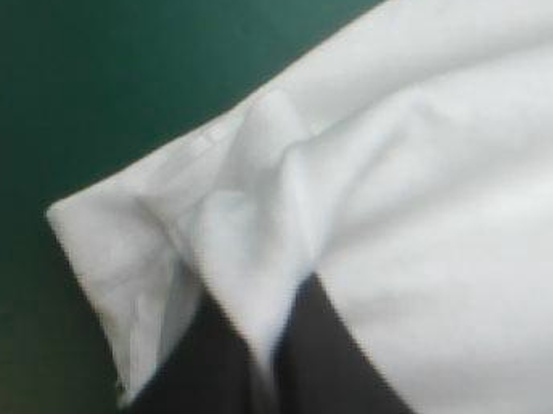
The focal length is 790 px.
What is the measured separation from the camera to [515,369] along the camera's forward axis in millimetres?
163

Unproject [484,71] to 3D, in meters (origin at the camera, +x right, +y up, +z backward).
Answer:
(0.044, 0.029, -0.168)

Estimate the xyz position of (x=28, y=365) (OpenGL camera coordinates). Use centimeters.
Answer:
(-5.4, -3.4, -17.7)

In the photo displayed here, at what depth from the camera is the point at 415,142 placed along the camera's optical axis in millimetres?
164

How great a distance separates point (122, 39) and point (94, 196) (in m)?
0.04

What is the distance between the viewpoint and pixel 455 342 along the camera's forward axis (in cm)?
16.2

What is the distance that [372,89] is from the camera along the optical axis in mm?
172

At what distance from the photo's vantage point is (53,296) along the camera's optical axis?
17.7 cm

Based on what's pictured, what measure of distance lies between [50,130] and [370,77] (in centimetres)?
7.2

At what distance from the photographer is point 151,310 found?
0.17 m

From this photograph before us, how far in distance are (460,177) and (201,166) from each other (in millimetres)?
54

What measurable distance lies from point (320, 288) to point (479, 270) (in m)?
0.06

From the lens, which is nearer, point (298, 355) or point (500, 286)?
point (298, 355)

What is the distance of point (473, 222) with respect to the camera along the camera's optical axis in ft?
0.54

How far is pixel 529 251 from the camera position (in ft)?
0.54

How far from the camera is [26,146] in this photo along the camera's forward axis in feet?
0.58

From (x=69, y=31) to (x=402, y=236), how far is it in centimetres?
8.7

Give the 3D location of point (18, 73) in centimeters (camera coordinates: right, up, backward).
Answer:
(-5.8, 3.0, -17.8)

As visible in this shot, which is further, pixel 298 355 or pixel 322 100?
pixel 322 100

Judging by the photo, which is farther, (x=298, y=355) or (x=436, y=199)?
(x=436, y=199)

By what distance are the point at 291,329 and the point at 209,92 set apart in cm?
8.8
